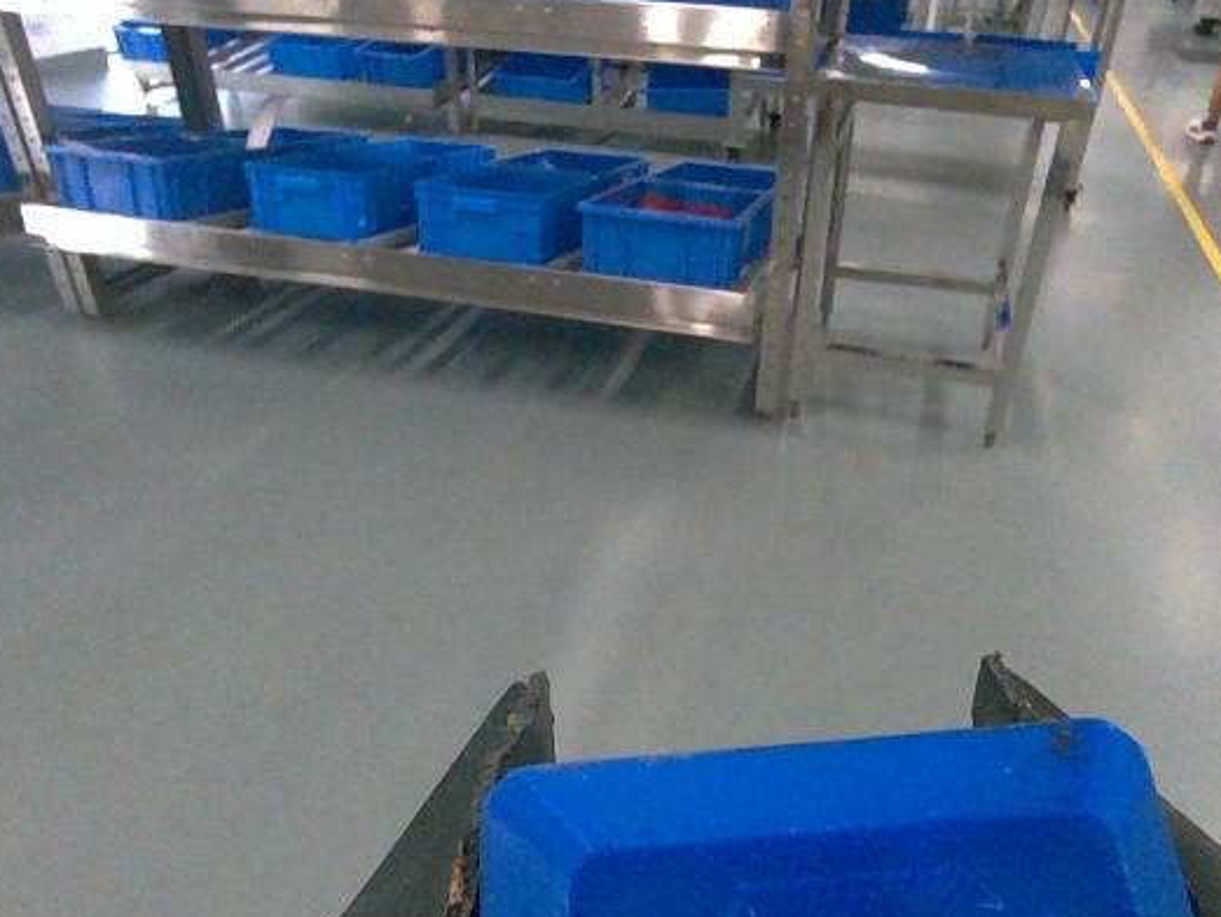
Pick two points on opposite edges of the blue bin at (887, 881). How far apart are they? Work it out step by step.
True size ≈ 4.9 cm
Opposite edges: (483, 881), (1182, 881)
Size in the image = 1182 - 483 = 699 px
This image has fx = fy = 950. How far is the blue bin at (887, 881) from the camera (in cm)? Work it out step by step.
Distance from the camera = focal length × true size / size in the image = 950 × 4.9 / 699 = 6.7 cm
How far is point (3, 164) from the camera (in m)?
2.394
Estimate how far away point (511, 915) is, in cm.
6.3
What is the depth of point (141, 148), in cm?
234.7
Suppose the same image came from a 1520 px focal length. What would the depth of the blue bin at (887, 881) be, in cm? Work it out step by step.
Distance from the camera = focal length × true size / size in the image = 1520 × 4.9 / 699 = 10.7 cm
